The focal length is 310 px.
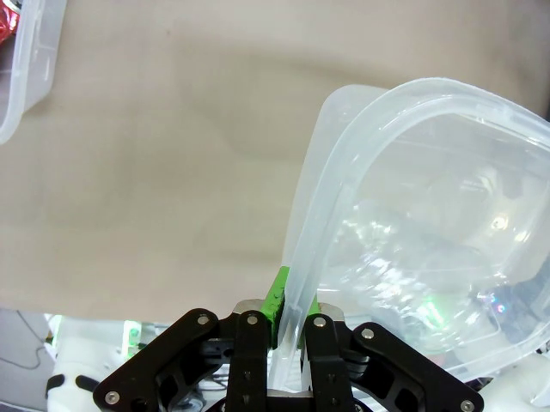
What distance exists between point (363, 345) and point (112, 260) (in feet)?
0.945

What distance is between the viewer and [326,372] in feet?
0.268

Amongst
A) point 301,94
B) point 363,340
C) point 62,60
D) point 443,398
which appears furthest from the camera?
point 301,94

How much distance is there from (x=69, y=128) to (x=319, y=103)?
0.233m

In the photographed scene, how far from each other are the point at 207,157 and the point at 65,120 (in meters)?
0.139

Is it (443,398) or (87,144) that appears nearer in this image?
(443,398)

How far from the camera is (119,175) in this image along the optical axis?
26.8 cm

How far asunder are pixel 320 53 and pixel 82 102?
0.722ft

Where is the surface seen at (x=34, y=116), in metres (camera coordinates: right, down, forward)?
(-0.210, -0.087, 0.215)

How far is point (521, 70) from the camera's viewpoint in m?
0.305

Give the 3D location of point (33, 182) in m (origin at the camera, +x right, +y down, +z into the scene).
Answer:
(-0.226, -0.029, 0.240)

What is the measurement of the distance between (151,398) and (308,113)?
270 mm

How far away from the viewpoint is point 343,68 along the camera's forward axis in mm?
274

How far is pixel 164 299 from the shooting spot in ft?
1.124

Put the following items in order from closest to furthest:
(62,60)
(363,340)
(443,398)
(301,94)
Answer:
(443,398) < (363,340) < (62,60) < (301,94)

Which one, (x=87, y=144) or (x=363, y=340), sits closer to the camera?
(x=363, y=340)

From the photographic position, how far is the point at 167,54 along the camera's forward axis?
233mm

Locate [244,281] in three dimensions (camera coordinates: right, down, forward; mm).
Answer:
(-28, 81, 362)

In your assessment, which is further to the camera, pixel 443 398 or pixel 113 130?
pixel 113 130

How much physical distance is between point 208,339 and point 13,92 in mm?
189

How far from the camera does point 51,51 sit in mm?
196

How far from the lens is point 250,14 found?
0.771 ft

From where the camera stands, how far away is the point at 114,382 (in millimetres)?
74
